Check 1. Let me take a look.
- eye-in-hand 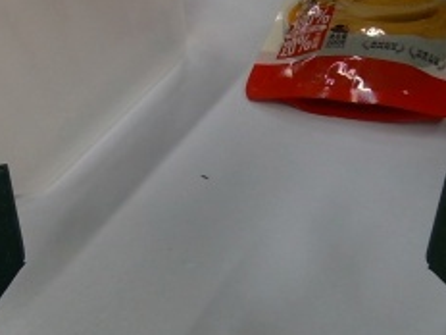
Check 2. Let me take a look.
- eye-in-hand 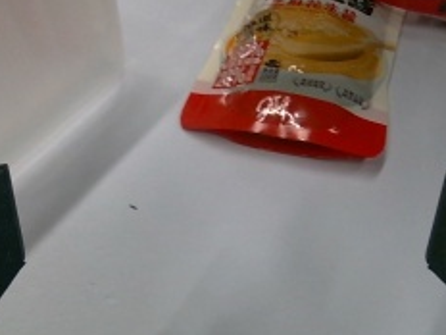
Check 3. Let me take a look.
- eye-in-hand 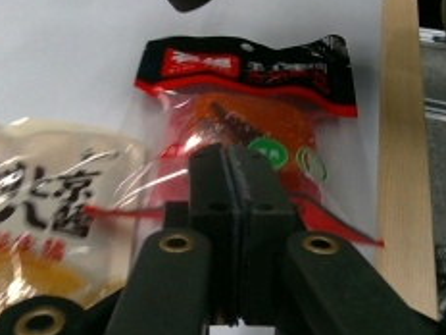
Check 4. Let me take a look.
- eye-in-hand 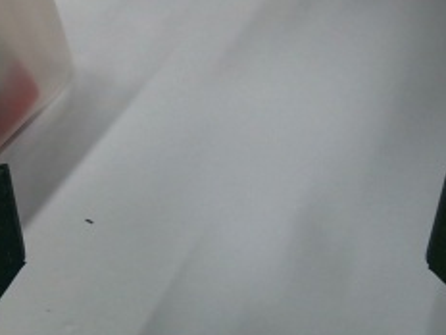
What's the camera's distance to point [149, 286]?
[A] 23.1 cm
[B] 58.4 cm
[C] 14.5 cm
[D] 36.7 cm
[C] 14.5 cm
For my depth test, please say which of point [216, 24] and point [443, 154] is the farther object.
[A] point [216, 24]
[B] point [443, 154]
[A] point [216, 24]
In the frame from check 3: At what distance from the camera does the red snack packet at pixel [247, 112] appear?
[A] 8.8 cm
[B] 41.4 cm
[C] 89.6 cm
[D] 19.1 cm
[D] 19.1 cm
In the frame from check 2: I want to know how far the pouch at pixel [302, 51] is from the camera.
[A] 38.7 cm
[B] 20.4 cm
[B] 20.4 cm
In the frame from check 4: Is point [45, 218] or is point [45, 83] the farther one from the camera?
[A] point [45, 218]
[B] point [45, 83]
[B] point [45, 83]
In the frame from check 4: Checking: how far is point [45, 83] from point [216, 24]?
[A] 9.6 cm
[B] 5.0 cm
[A] 9.6 cm
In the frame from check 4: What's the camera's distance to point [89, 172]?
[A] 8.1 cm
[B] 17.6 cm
[B] 17.6 cm
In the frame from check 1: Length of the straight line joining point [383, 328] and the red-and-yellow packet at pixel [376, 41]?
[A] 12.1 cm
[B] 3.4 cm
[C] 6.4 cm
[A] 12.1 cm
